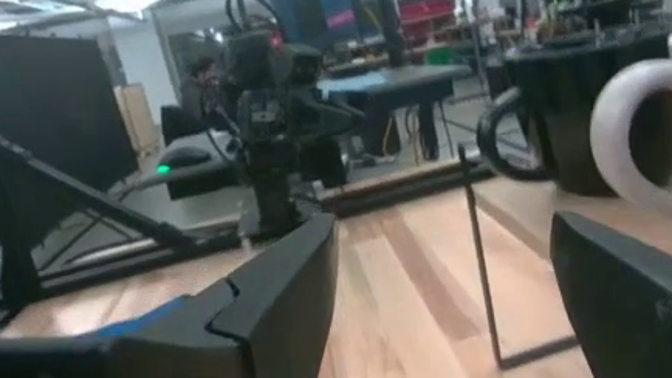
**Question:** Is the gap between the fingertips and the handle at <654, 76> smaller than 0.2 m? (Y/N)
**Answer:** Y.

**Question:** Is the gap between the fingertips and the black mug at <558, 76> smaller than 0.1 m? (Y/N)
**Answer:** N.

